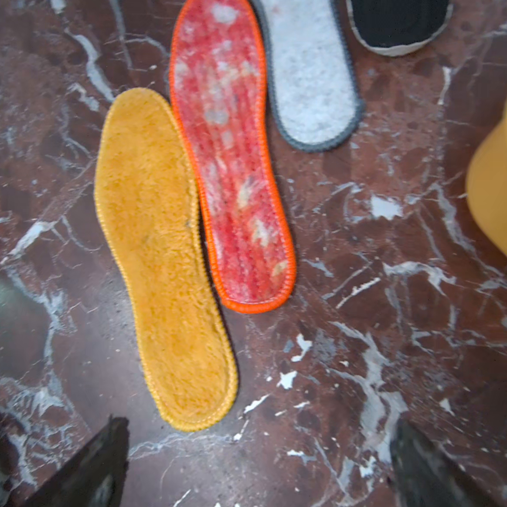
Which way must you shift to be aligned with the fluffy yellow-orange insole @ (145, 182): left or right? Hmm, left.
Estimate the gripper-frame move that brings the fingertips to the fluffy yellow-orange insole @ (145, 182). The gripper should go 8.5 centimetres left, 4.0 centimetres up and 15.9 centimetres forward.
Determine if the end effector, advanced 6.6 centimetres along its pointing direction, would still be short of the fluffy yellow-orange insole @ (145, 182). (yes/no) Yes.
